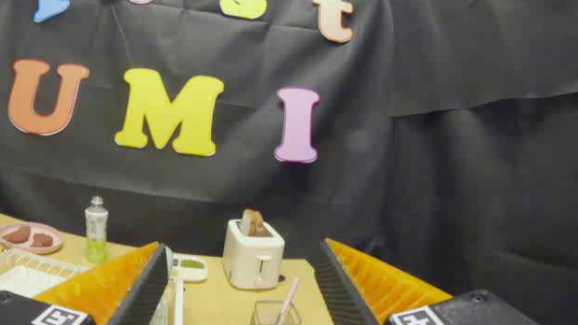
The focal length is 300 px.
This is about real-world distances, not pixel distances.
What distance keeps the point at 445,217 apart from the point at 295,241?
562 millimetres

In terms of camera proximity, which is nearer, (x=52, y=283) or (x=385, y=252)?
(x=52, y=283)

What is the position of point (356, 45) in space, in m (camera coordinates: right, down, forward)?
(0.295, -0.546, 1.144)

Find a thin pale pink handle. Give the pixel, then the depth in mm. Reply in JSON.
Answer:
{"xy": [287, 304], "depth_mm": 511}

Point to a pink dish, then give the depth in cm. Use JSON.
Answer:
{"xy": [30, 237], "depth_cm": 60.0}

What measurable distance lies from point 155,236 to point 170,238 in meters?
0.05

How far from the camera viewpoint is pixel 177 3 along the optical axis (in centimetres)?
91.7

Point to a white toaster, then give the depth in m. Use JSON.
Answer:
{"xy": [253, 254], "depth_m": 0.713}

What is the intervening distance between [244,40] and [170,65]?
29.5 centimetres

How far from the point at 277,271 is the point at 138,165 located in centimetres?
59.9

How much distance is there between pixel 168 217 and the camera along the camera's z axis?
0.97m

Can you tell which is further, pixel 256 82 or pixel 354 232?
pixel 354 232

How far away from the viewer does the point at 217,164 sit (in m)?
1.02

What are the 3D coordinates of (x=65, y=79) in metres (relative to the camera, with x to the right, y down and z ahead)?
(-0.771, -0.313, 0.797)

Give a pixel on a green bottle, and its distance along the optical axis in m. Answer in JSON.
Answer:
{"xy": [96, 232], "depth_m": 0.661}

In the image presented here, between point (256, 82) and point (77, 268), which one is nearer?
point (77, 268)

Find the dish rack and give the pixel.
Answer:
(14, 275)

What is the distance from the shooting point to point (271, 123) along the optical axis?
3.508 feet

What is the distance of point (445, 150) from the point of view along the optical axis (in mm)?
878

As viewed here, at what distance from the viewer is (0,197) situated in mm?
709

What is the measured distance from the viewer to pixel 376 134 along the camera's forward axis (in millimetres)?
1198

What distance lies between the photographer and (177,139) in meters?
0.97
